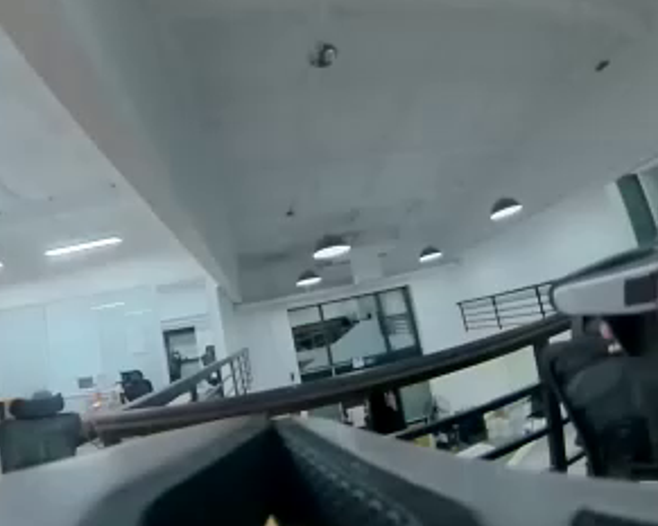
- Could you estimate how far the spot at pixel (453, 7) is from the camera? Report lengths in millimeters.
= 2497
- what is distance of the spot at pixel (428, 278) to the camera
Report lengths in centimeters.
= 724.2
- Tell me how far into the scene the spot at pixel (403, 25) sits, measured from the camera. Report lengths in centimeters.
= 261.7
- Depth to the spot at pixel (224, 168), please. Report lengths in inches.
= 159.4
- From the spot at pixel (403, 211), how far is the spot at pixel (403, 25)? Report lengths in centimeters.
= 398.2
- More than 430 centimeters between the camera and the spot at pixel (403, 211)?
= yes
